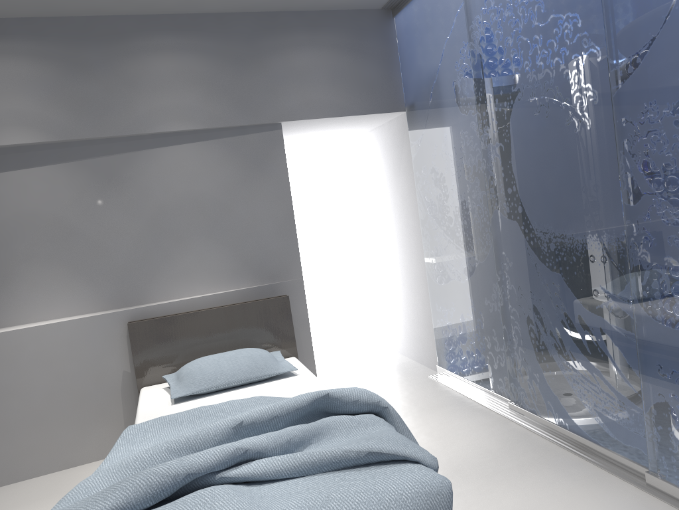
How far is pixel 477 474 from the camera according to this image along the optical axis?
2.81 meters

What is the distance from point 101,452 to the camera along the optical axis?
3.67 m

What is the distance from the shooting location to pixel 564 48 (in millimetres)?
2601

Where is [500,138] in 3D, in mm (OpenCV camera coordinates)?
(872, -629, 3177)

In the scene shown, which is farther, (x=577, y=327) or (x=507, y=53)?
(x=507, y=53)

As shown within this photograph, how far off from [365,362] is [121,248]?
2337mm

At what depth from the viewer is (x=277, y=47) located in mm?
4051

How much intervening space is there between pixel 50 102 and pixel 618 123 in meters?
3.19

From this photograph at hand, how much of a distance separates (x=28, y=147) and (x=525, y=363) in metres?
3.25

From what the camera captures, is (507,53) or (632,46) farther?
(507,53)

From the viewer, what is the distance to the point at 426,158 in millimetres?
4130

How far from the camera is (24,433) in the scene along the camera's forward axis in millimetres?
3506

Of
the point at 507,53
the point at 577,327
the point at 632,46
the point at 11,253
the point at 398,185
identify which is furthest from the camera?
the point at 398,185

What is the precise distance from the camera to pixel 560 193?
2.77 metres

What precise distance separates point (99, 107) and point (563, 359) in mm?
3102

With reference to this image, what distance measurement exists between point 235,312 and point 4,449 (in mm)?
1550

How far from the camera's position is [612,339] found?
8.49 ft

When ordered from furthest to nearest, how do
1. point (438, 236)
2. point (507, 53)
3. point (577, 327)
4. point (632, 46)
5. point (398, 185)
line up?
point (398, 185), point (438, 236), point (507, 53), point (577, 327), point (632, 46)

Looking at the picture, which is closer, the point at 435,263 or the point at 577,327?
the point at 577,327

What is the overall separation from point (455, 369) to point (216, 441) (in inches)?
92.3

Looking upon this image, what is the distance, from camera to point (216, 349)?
12.4 feet

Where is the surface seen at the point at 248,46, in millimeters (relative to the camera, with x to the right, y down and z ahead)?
(-619, -1411, 3990)

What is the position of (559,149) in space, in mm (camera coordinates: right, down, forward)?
(1024, -491, 2730)
